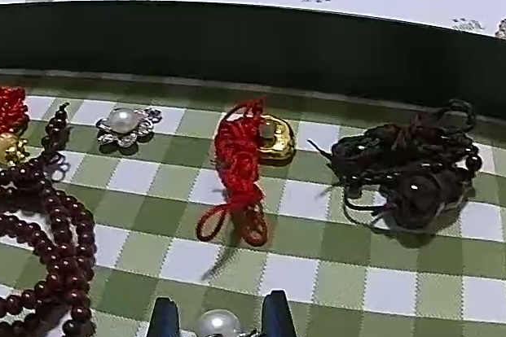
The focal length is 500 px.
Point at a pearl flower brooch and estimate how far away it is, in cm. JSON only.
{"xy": [125, 124], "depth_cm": 17.4}
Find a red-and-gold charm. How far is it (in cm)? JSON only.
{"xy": [6, 129], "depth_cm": 18.0}
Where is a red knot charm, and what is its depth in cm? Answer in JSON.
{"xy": [244, 174], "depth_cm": 15.0}
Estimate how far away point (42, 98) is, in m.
0.199
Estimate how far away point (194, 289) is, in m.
0.137
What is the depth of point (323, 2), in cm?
23.1
